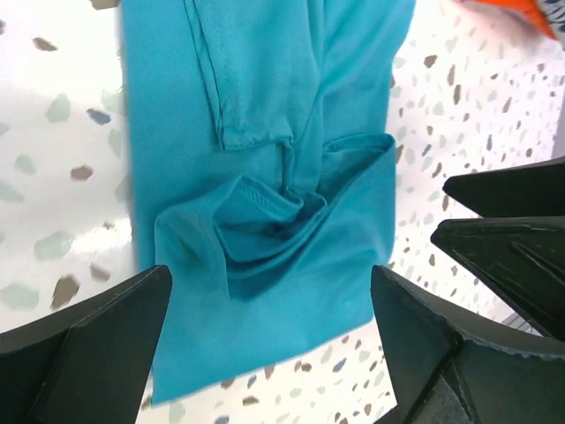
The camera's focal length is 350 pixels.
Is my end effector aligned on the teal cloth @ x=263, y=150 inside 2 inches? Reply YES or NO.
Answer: YES
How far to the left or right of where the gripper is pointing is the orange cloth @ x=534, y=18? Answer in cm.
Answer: My estimate is 26.5 centimetres right.
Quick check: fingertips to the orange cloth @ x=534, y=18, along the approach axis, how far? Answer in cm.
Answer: 30.4 centimetres ahead.
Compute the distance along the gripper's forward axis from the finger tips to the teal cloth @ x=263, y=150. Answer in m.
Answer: Approx. 0.108 metres.
